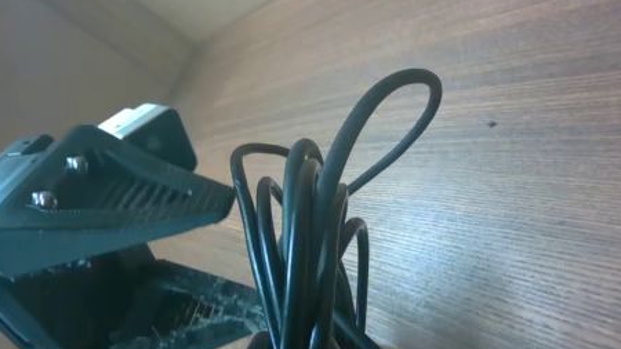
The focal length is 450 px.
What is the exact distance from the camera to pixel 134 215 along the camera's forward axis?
14.7 centimetres

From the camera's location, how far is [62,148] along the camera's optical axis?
16.4 centimetres

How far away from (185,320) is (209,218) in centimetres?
7.0

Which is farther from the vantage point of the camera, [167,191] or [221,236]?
[221,236]

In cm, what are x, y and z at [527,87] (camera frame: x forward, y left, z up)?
(28.7, -13.7, 5.5)

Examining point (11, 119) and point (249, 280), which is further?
point (11, 119)

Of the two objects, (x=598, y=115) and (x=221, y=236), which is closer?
(x=598, y=115)

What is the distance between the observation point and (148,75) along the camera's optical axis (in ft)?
3.11

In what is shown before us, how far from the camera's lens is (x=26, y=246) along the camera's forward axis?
0.14 metres

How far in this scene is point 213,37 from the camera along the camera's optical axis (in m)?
0.91

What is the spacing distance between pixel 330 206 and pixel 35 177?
116 millimetres

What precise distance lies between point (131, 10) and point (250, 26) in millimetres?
317

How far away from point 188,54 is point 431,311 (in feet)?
2.85

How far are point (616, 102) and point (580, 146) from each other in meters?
0.03

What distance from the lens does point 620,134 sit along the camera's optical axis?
0.23 m

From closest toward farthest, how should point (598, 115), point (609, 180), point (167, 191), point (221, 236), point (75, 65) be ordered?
point (167, 191), point (609, 180), point (598, 115), point (221, 236), point (75, 65)

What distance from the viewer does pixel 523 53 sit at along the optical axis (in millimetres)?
303

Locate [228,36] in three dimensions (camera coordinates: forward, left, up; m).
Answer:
(0.841, 0.154, 0.258)

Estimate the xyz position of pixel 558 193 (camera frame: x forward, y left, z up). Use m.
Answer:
(0.240, -0.131, -0.010)

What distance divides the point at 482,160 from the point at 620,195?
0.08 metres

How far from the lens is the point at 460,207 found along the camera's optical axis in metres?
0.28

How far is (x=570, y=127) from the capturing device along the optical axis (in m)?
0.25

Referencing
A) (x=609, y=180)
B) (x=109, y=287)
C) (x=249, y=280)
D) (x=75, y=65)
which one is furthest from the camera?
(x=75, y=65)
